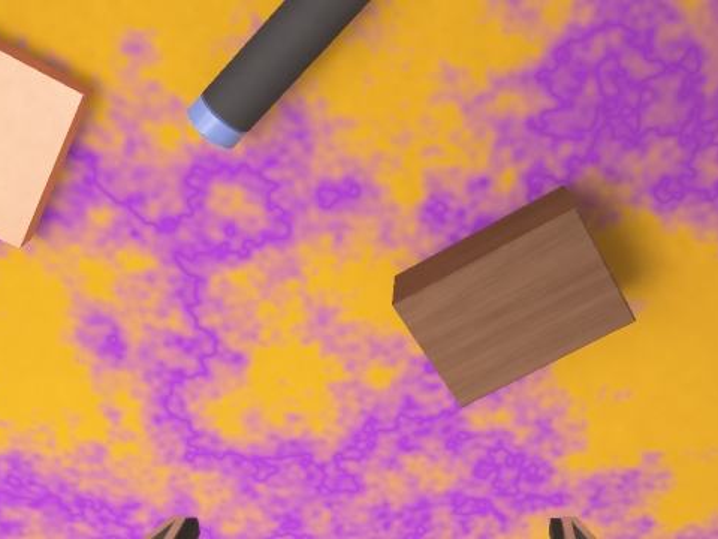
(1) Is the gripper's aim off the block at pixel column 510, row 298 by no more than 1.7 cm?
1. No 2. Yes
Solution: 1.
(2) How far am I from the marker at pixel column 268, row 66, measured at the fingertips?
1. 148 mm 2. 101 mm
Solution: 1.
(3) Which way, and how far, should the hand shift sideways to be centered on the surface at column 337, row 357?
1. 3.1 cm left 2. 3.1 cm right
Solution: 1.
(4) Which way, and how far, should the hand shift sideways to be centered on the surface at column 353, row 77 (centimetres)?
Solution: 1.9 cm left
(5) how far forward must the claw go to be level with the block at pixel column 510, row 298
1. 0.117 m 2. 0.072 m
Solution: 1.
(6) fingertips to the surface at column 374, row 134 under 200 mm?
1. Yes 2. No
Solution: 1.
